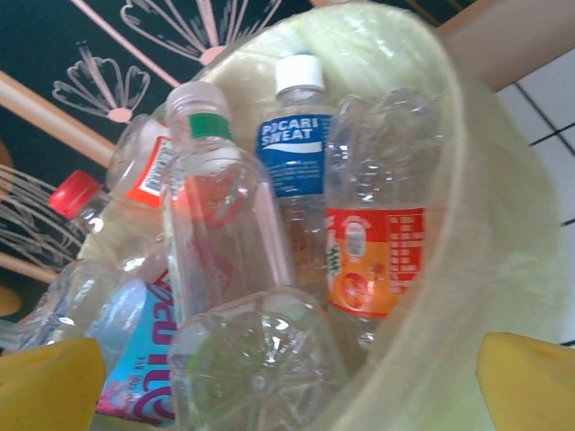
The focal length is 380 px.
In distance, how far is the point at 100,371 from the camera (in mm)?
92

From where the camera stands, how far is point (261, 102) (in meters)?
0.275

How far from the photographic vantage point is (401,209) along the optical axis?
0.156 metres

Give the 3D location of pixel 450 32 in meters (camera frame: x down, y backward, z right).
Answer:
(-0.208, -0.434, 0.185)

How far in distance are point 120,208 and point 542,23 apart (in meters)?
0.488

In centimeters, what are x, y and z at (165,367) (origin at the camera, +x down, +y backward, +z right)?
(7.6, -18.9, -6.1)

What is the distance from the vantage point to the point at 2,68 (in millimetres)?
416

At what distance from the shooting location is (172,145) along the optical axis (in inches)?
9.42

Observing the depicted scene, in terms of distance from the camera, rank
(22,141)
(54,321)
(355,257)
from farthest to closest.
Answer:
(22,141) > (54,321) > (355,257)

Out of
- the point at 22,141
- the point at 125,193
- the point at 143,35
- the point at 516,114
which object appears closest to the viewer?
the point at 125,193

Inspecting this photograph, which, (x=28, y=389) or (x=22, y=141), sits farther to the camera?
(x=22, y=141)

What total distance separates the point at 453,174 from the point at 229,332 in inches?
3.54

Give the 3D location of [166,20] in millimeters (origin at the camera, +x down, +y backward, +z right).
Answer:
(-204, -395, -127)

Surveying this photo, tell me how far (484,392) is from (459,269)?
3.3cm

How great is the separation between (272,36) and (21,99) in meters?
0.368

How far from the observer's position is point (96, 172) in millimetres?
541

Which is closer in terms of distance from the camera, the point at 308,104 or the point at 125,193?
the point at 308,104

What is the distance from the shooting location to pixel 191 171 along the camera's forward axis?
19.2cm

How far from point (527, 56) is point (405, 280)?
44.9 cm

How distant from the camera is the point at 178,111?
0.760 ft

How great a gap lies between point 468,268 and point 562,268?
0.303m

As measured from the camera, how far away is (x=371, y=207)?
162 mm
